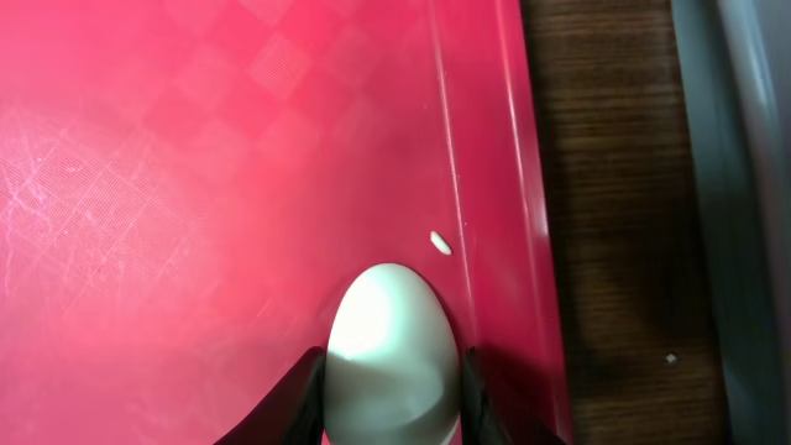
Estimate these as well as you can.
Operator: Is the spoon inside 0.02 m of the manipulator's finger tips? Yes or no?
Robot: Yes
